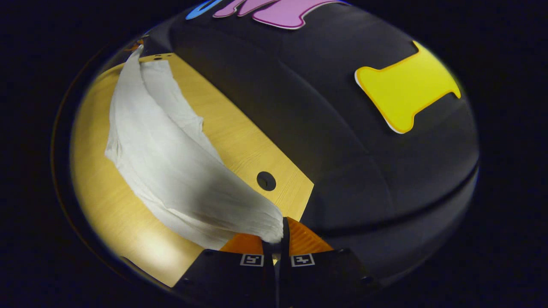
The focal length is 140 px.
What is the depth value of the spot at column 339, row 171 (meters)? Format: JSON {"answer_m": 0.367}
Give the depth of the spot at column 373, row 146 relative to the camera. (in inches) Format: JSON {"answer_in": 10.7}
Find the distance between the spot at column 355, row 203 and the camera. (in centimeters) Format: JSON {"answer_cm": 34.3}
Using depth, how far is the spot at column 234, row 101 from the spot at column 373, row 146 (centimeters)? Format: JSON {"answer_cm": 44.2}
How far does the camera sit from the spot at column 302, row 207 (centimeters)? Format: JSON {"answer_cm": 34.9}
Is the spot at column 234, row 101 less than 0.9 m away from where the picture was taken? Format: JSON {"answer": true}
